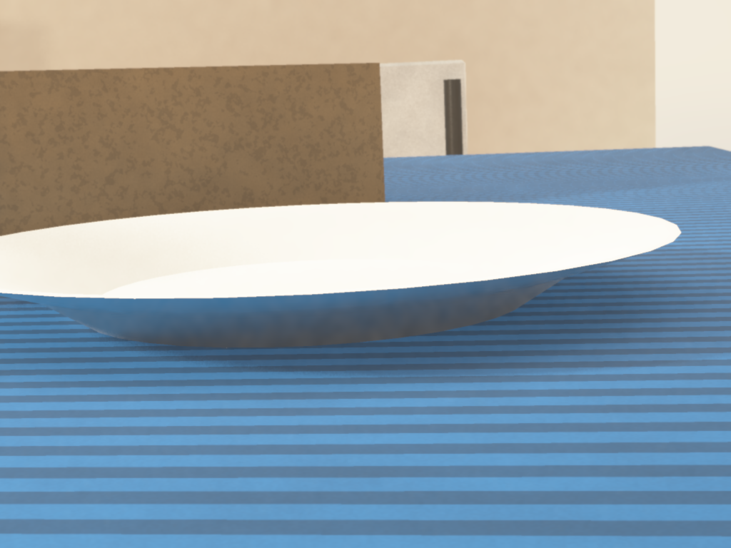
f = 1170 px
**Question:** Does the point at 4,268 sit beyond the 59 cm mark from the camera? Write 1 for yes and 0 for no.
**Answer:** 0

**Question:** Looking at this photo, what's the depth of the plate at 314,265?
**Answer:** 37.5 cm

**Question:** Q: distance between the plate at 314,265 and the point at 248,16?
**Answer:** 421.2 cm

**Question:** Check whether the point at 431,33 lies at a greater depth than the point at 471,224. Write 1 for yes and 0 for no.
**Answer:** 1

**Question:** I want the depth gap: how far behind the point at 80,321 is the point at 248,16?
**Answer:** 416.2 cm

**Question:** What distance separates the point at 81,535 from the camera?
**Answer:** 15.4 cm

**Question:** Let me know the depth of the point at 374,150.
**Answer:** 60.2 cm

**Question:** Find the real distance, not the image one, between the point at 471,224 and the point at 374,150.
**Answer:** 21.8 cm

